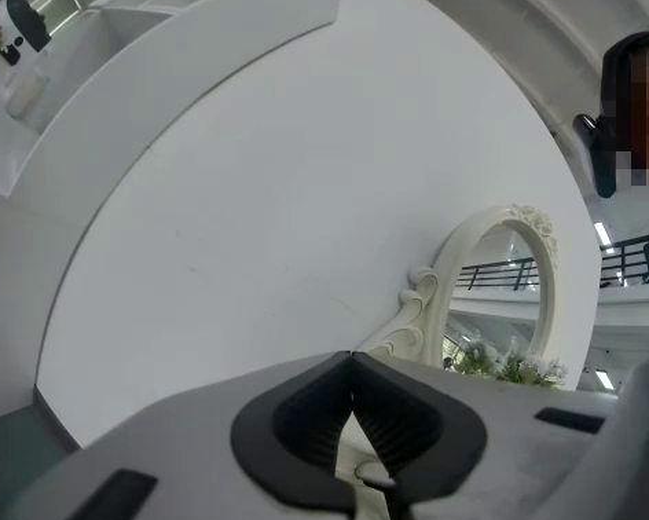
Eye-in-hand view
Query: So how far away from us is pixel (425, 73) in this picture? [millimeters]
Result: 553 mm
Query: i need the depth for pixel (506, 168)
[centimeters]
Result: 53.5 cm
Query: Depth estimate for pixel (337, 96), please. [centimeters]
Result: 49.5 cm
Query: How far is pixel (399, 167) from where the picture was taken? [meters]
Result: 0.483 m
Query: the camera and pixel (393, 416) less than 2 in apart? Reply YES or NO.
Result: NO
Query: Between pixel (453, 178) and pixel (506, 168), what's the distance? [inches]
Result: 11.6 in
